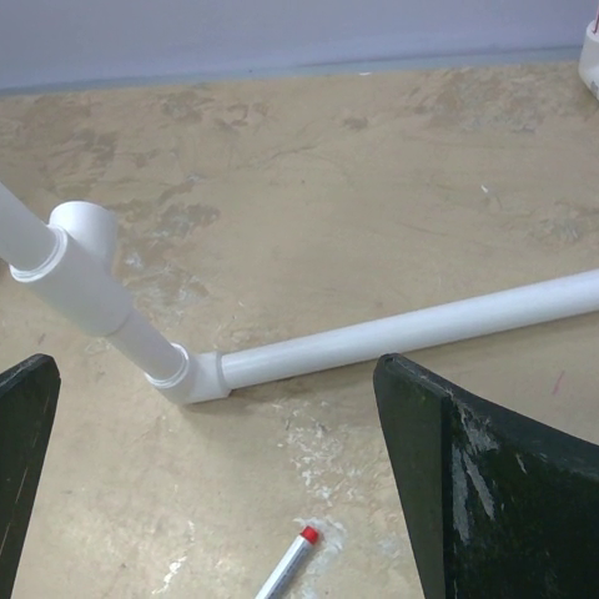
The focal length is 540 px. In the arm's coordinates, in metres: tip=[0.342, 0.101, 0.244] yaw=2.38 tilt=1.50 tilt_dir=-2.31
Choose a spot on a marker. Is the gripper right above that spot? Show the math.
Marker: at (306, 535)
Spot straight below the gripper: (347, 582)
Offset right in the picture: about -0.019 m
Offset up in the picture: about 0.025 m
Picture right, in the arm's axes = (cos(yaw), sin(yaw)) = (cos(2.38), sin(2.38)) = (-0.724, 0.690)
Picture up, in the arm's axes = (-sin(yaw), cos(yaw)) = (-0.690, -0.724)
Move = offset right * picture right + offset up * picture up = -0.019 * (-0.724, 0.690) + 0.025 * (-0.690, -0.724) = (-0.003, -0.031) m
Target = tip + move = (0.342, 0.101) + (-0.003, -0.031) = (0.339, 0.070) m
Distance to move = sqrt((-0.003)^2 + (-0.031)^2) = 0.031 m
Lined up (within 0.02 m)? 0.031 >= 0.02, so no
